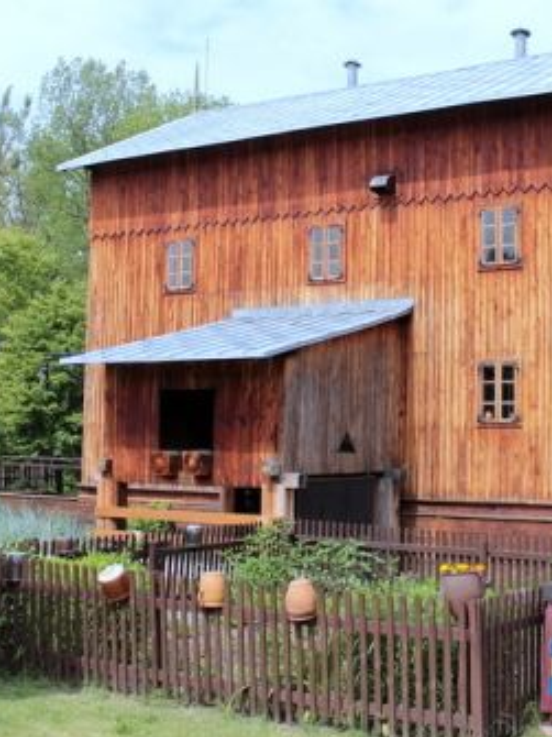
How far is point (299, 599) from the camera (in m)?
9.477
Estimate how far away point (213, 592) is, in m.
10.047
